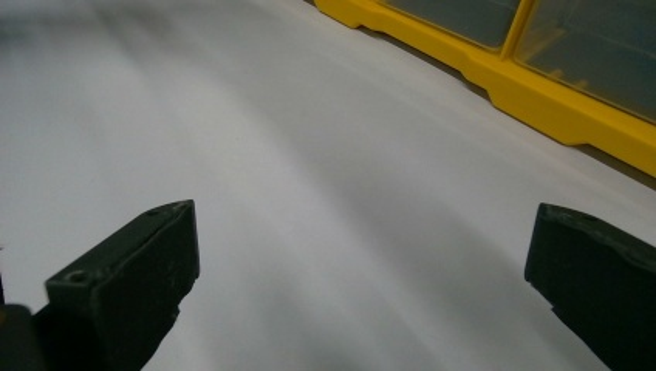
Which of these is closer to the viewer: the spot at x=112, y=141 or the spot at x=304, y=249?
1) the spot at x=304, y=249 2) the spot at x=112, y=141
1) the spot at x=304, y=249

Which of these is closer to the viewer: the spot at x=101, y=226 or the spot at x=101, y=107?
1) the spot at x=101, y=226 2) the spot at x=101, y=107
1) the spot at x=101, y=226

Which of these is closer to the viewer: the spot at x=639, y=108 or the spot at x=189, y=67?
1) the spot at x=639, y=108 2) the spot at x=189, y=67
1) the spot at x=639, y=108

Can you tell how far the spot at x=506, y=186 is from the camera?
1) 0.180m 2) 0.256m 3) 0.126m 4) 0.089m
1) 0.180m

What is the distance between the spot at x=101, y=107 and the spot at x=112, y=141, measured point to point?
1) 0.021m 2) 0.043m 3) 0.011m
2) 0.043m

